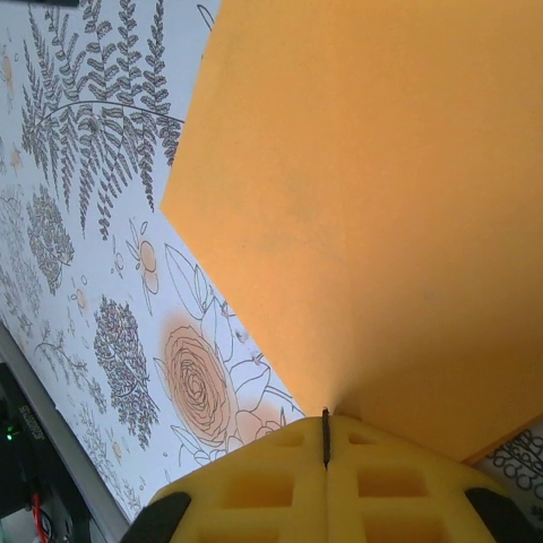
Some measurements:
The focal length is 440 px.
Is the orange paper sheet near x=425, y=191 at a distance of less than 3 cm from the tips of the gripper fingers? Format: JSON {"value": false}
